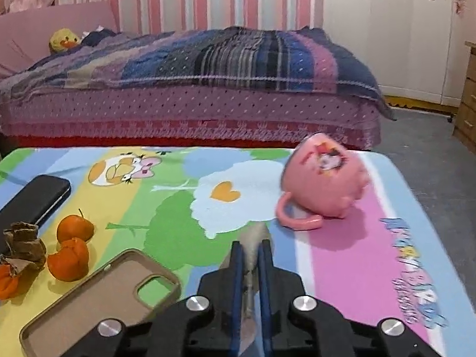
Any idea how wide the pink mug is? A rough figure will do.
I'd estimate 8 cm.
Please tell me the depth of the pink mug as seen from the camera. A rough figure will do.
It's about 27 cm away.
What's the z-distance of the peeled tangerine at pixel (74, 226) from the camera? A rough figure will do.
Looks like 26 cm.
